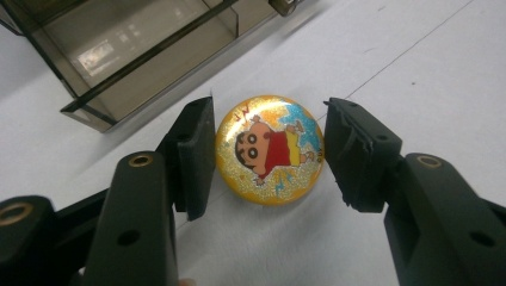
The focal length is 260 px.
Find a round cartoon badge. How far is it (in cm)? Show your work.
Position in the image: (269, 137)
Endpoints: (269, 95), (269, 204)
Size in the image = 204 - 95 = 109 px
True size ≈ 4.1 cm
Depth = focal length × true size / size in the image = 260 × 4.1 / 109 = 9.8 cm
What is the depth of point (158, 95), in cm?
12.3
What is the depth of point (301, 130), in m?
0.097
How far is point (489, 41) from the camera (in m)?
0.139
